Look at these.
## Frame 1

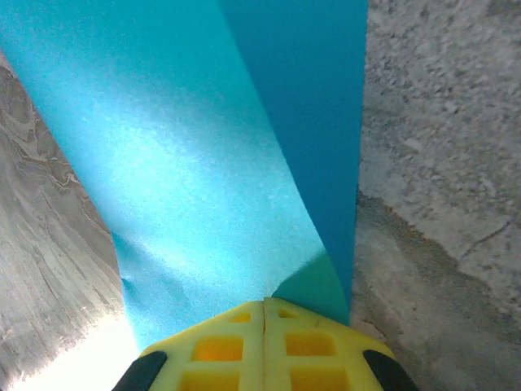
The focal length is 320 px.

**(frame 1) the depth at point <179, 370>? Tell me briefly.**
6 cm, roughly.

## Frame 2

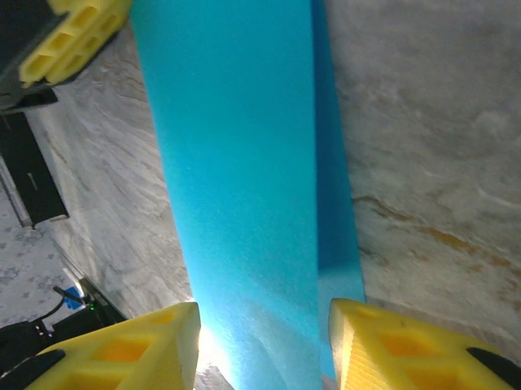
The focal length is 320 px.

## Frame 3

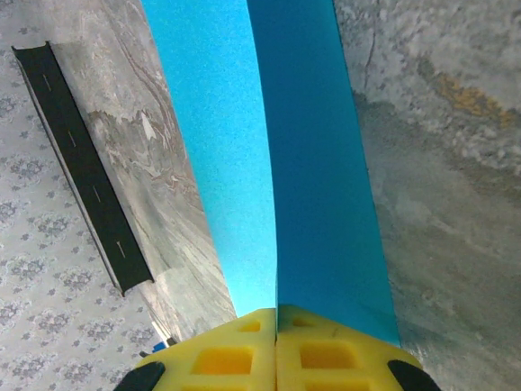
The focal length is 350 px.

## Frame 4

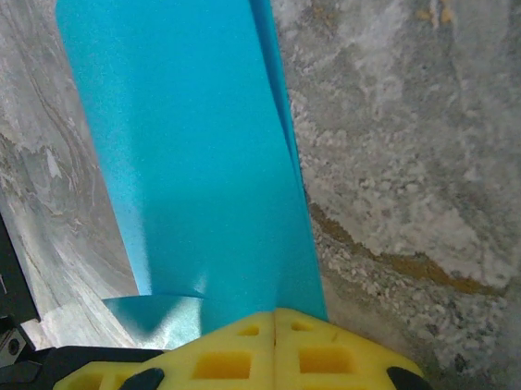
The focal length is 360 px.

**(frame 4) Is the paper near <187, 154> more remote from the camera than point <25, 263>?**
no

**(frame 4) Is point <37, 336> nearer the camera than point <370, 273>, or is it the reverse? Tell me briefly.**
Point <370, 273> is the nearer one.

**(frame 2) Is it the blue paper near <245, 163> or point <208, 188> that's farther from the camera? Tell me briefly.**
Point <208, 188>, by depth.

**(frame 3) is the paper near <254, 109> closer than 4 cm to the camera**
no

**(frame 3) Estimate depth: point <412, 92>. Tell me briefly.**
Close to 6 cm.

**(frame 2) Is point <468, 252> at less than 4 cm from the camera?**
no

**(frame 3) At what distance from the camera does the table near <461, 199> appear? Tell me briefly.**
6 cm or so.

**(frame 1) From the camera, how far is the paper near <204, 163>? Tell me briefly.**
Around 9 cm.

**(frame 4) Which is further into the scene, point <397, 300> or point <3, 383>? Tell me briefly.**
That's point <3, 383>.

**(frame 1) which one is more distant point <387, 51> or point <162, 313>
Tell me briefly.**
Point <162, 313> is more distant.

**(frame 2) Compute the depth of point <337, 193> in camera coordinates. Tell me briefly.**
That's 9 cm.

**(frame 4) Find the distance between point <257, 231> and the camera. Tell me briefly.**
9 cm.

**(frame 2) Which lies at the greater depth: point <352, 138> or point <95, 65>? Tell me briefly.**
I'd go with point <95, 65>.

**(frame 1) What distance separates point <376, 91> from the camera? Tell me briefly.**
7 cm.

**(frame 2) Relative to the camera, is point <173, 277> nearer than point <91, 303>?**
yes

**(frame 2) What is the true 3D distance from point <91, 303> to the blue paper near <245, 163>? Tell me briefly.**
Approximately 45 cm.

